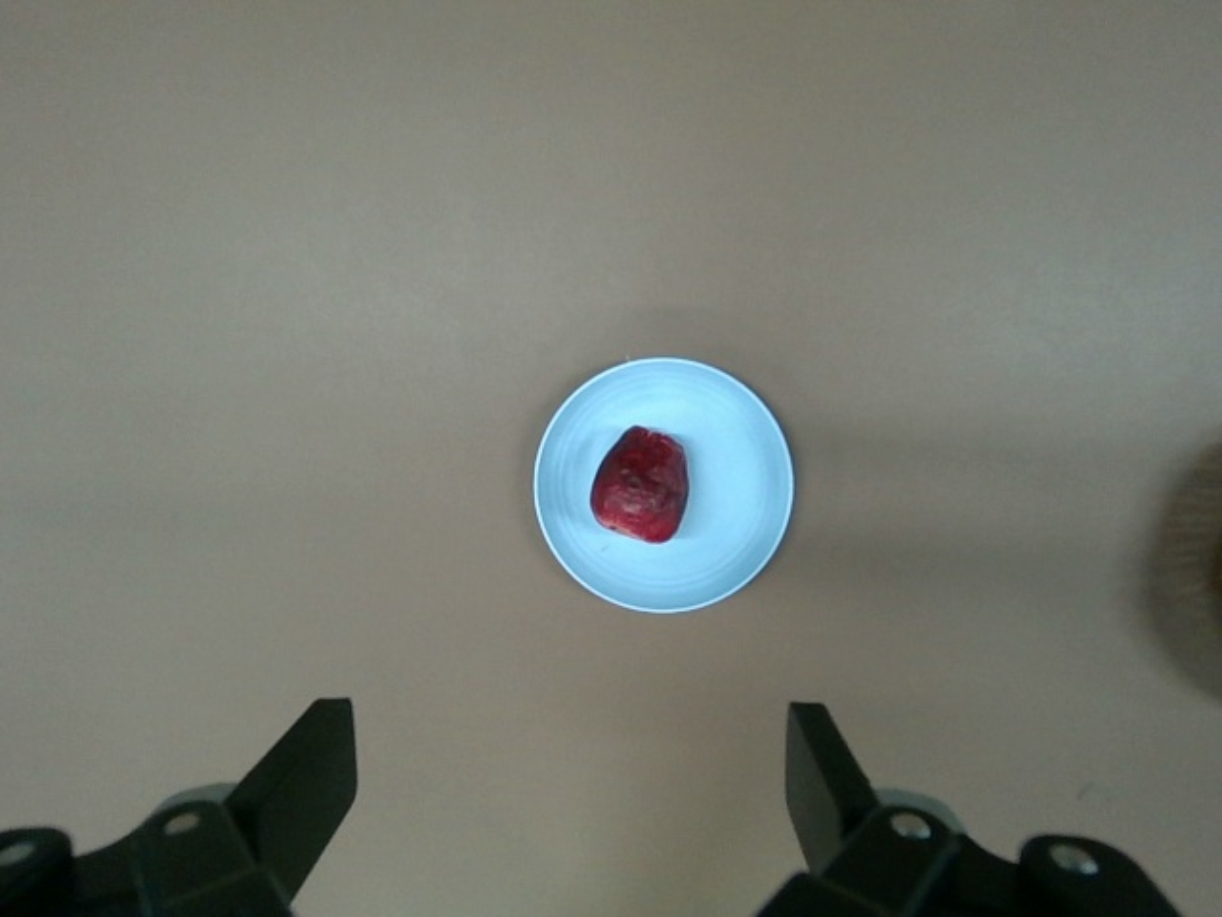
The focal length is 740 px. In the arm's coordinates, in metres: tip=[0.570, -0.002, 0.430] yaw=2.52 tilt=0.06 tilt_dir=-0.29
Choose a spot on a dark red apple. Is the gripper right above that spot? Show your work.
Dark red apple: pixel (638, 495)
Spot straight below the gripper: (630, 503)
Offset right in the image ≈ 0.006 m
Offset up in the image ≈ 0.005 m
Image right, in the arm's axes = (cos(yaw), sin(yaw)) = (cos(2.52), sin(2.52)) = (-0.813, 0.582)
Image up, in the arm's axes = (-sin(yaw), cos(yaw)) = (-0.582, -0.813)
Move = offset right × image right + offset up × image up = 0.006 × (-0.813, 0.582) + 0.005 × (-0.582, -0.813) = (-0.008, -0.001) m
Target = tip + move = (0.570, -0.002) + (-0.008, -0.001) = (0.562, -0.003) m
Length of the move = √((-0.008)² + (-0.001)²) = 0.008 m
Lined up (within 0.02 m)? 0.008 < 0.02, so yes
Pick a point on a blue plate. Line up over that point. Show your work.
Blue plate: pixel (739, 469)
Spot straight below the gripper: (630, 503)
Offset right in the image ≈ 0.083 m
Offset up in the image ≈ 0.015 m
Image right, in the arm's axes = (cos(yaw), sin(yaw)) = (cos(2.52), sin(2.52)) = (-0.813, 0.582)
Image up, in the arm's axes = (-sin(yaw), cos(yaw)) = (-0.582, -0.813)
Move = offset right × image right + offset up × image up = 0.083 × (-0.813, 0.582) + 0.015 × (-0.582, -0.813) = (-0.076, 0.036) m
Target = tip + move = (0.570, -0.002) + (-0.076, 0.036) = (0.494, 0.034) m
Length of the move = √((-0.076)² + 0.036²) = 0.084 m
Lined up before moving (within 0.02 m)? 0.084 ≥ 0.02, so no
